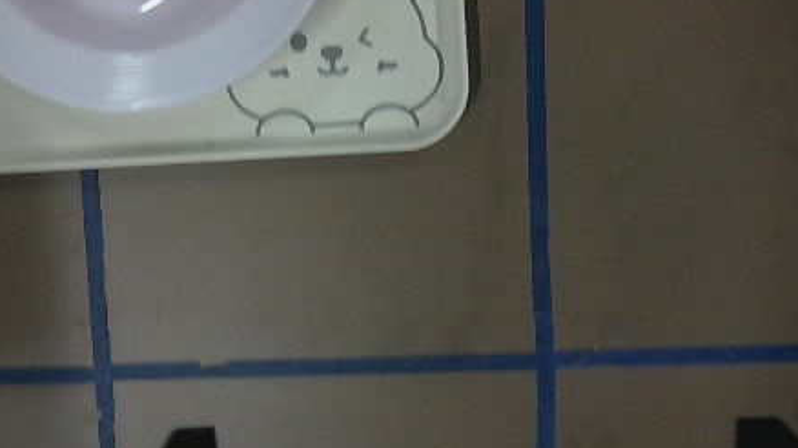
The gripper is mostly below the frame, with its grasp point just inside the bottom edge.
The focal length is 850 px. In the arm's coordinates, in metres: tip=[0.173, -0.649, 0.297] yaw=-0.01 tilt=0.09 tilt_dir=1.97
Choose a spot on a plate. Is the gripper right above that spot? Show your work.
Plate: at (152, 13)
Going straight down, the gripper lands at: (454, 230)
Offset right in the image ≈ -0.156 m
Offset up in the image ≈ 0.118 m
Image right, in the arm's axes = (cos(yaw), sin(yaw)) = (cos(-0.01), sin(-0.01)) = (1.000, -0.010)
Image up, in the arm's axes = (-sin(yaw), cos(yaw)) = (0.010, 1.000)
Move = offset right × image right + offset up × image up = -0.156 × (1.000, -0.010) + 0.118 × (0.010, 1.000) = (-0.155, 0.120) m
Target = tip + move = (0.173, -0.649) + (-0.155, 0.120) = (0.018, -0.529) m
Distance to move = √((-0.155)² + 0.120²) = 0.196 m
Lined up (within 0.02 m)? 0.196 ≥ 0.02, so no
